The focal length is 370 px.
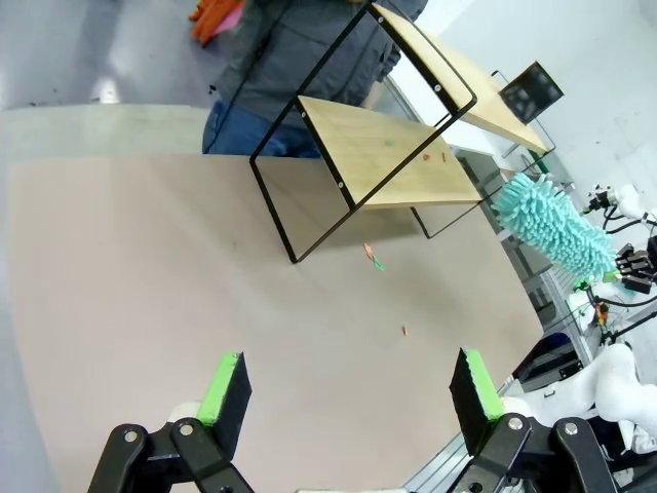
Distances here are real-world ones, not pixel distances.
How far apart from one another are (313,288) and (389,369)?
7.37 inches

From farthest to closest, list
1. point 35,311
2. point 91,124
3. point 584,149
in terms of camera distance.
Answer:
point 584,149 > point 91,124 > point 35,311

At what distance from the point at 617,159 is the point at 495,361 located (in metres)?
3.653

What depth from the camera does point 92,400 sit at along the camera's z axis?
1.073 ft

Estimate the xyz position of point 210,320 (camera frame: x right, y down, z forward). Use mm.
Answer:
(-164, 72, 464)

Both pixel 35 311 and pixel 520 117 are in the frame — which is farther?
pixel 520 117

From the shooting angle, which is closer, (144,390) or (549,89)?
(144,390)

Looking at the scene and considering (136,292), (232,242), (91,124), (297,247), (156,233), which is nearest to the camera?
(136,292)

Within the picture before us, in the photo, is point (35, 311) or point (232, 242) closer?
point (35, 311)

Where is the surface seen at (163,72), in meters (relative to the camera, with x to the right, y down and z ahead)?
(-1.027, -1.153, 1.835)

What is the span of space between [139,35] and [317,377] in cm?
248.6

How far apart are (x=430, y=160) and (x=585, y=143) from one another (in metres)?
3.774

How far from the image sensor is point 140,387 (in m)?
0.367

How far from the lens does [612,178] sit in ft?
10.098

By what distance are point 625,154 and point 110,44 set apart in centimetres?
459.7

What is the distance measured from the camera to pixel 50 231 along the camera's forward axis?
1.244 ft

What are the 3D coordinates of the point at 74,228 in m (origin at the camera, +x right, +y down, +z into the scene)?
(-0.345, -0.050, 0.403)

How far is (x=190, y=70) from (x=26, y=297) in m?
2.150

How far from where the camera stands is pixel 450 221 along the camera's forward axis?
100.1 centimetres

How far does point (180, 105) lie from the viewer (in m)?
1.803

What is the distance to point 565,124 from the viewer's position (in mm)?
3365

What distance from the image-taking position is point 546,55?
9.348 ft

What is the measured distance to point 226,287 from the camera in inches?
19.82
